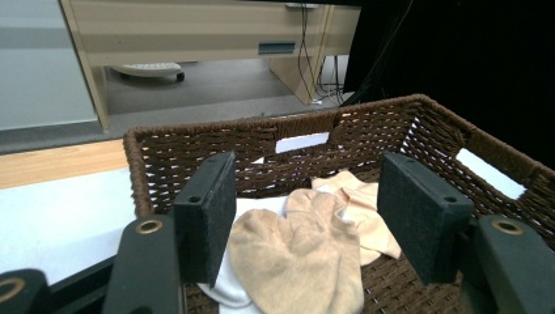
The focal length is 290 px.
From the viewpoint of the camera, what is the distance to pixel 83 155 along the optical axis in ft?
1.36

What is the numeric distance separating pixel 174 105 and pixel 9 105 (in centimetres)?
69.5

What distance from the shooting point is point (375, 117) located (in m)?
0.38

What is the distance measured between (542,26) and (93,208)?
4.726 feet

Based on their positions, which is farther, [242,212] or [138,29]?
[138,29]

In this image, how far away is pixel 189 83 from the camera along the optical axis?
1842 millimetres

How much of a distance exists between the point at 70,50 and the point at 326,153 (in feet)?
4.11

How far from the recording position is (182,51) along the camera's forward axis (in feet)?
4.47

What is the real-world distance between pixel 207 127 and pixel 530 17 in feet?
4.37

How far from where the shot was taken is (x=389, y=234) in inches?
13.07

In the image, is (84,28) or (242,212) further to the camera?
(84,28)

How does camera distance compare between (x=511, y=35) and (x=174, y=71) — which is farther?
(x=174, y=71)

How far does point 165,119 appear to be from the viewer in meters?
1.50

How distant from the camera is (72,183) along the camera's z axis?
360 millimetres

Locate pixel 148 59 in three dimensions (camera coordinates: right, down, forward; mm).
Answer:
(-607, -459, 1327)

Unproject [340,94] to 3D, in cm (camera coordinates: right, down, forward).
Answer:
(42.2, -41.7, 190.0)

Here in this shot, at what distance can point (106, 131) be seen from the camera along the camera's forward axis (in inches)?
53.59
